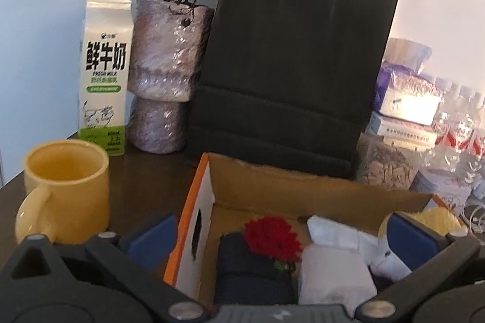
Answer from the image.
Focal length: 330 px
In three-dimensional space, how far apart are the white packet at (336, 274) and the milk carton at (105, 74) (millimeters)? Return JSON.
=> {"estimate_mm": 387}
So which is further, the yellow-and-white plush toy at (439, 219) or the red fabric rose at (271, 238)? Return JSON.
=> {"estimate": "yellow-and-white plush toy"}
What's the overall length of the red fabric rose at (271, 238) (millimeters)? Return JSON.
=> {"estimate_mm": 59}
the yellow mug at (65, 188) vs the milk carton at (105, 74), which is further away
Return JSON.
=> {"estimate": "milk carton"}
Estimate how far from the lens the black paper bag at (289, 69) is. Report lengths in millimeters. Return JSON.
=> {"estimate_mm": 470}
